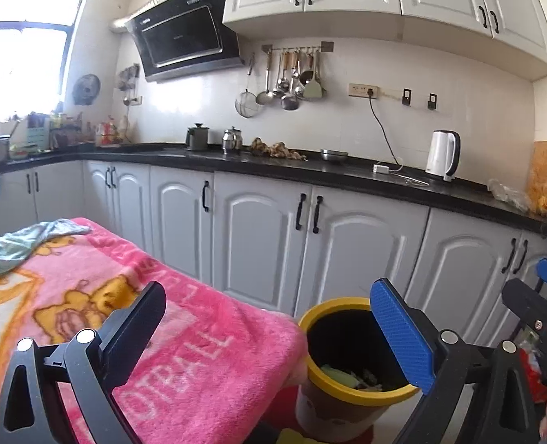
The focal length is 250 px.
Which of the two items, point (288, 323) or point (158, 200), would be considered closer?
point (288, 323)

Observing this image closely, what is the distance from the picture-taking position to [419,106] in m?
1.031

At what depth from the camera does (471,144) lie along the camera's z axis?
3.143 feet

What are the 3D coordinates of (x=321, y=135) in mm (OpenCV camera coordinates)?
(262, -463, 1280)

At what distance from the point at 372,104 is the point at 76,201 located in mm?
1999

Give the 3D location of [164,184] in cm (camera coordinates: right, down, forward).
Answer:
(-50.1, -17.1, 107.7)

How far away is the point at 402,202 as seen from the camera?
2.301 feet

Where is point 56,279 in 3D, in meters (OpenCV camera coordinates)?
(-0.419, 0.116, 0.343)

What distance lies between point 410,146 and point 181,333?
126.9 cm

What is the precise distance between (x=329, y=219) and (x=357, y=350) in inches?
16.93

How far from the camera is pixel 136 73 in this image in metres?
1.697

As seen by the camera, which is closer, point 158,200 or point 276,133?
point 158,200

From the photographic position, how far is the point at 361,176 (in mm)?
729

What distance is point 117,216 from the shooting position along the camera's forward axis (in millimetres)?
1315

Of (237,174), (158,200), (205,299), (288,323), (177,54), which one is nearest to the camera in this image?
(288,323)

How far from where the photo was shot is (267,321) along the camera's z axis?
0.361 metres

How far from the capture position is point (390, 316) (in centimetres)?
9.2

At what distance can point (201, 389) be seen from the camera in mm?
228

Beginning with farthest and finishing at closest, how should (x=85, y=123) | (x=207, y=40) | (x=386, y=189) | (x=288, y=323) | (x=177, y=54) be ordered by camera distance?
(x=85, y=123), (x=177, y=54), (x=207, y=40), (x=386, y=189), (x=288, y=323)

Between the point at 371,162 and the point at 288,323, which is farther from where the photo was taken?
the point at 371,162

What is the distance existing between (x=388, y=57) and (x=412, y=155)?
54.9cm

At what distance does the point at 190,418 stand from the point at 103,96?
2609 mm

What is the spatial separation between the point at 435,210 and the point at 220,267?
864mm
